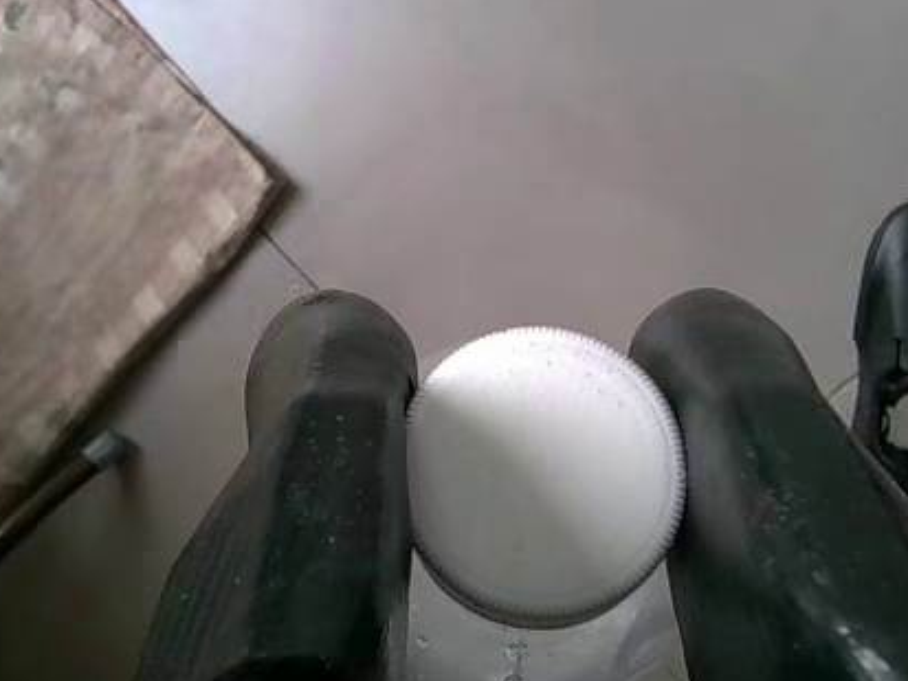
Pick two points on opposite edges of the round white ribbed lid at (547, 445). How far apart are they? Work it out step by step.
Physical size: about 2.9 cm
Endpoints: (547, 328), (547, 627)
Size in the image = 627 - 328 = 299 px
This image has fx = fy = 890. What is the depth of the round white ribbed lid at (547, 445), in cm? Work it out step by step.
Distance from the camera = focal length * physical size / size in the image = 890 * 2.9 / 299 = 8.6 cm
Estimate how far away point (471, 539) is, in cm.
7.7
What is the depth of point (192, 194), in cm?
69.9
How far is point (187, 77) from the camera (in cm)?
68.9
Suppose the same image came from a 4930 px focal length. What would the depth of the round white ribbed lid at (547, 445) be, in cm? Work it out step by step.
Distance from the camera = focal length * physical size / size in the image = 4930 * 2.9 / 299 = 47.8 cm
